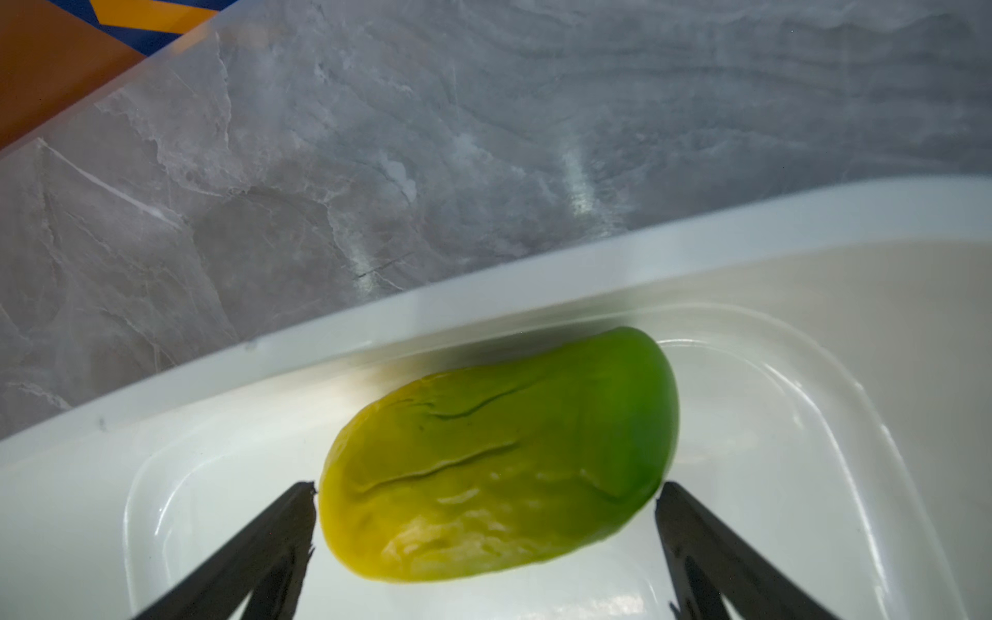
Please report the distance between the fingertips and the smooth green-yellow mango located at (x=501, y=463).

About 0.013 m from the smooth green-yellow mango located at (x=501, y=463).

